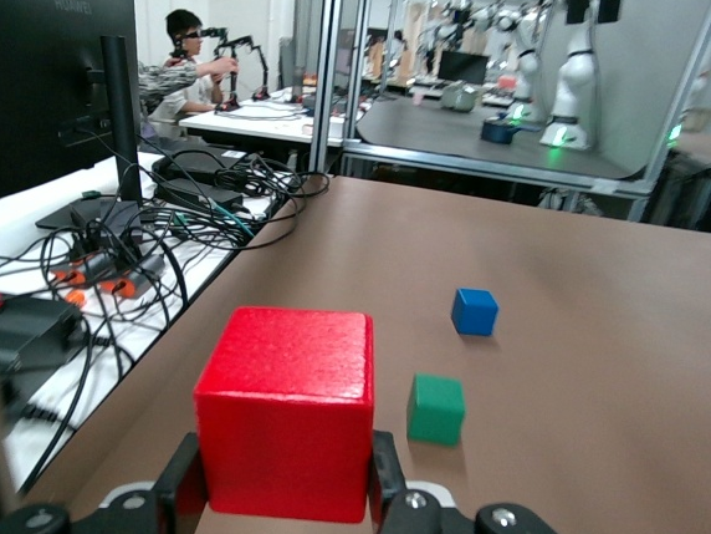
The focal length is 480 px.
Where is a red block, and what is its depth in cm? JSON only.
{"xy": [284, 391], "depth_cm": 12.8}
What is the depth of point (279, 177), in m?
1.280
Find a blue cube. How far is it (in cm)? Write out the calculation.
Pixel: (475, 310)
Endpoints: (453, 310), (496, 314)
Size in the image = √((496 − 453)² + (314 − 310)²) = 43 px
Actual size ≈ 5.9 cm
Depth = focal length × actual size ÷ size in the image = 480 × 5.9 ÷ 43 = 65.9 cm
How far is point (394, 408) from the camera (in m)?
0.530
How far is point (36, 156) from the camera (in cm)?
76.0
